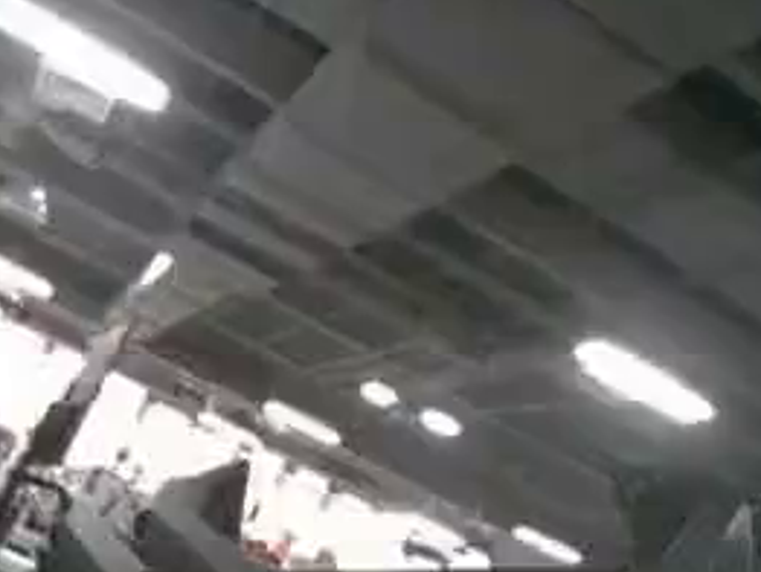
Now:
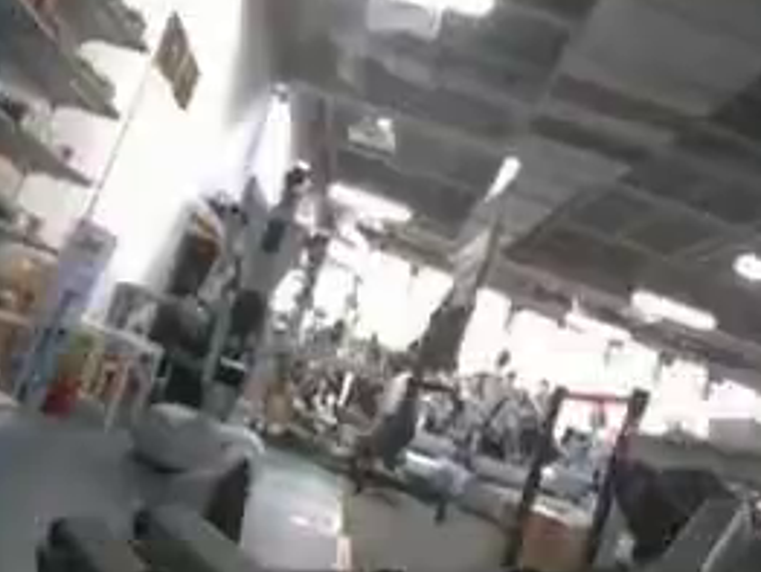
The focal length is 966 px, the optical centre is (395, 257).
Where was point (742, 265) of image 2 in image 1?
[368, 389]
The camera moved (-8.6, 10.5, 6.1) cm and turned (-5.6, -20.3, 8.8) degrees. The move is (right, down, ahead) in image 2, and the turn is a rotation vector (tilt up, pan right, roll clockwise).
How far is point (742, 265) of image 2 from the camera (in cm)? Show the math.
Match in image 1: (368, 389)
Lens distortion: small
Corrected for the turn = (368, 389) rotated by (5.6, 20.3, -8.8) degrees = (734, 273)
Parallax in x = 734 - 742 = -8 px, too small to triangulate
Estimated depth ≈ 1041.4 cm
